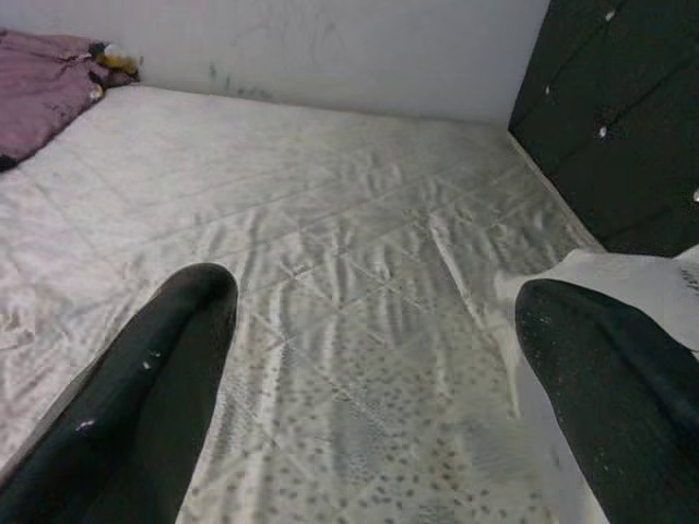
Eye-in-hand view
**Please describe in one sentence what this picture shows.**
Two dark gripper fingers extend over a pale, wrinkled quilted mattress, with a purple cloth at the upper left, a dark studded panel at the upper right and a pale wall behind.

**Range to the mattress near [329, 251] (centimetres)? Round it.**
74

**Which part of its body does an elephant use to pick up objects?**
Its trunk

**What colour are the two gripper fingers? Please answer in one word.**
Black

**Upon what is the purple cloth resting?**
On the mattress

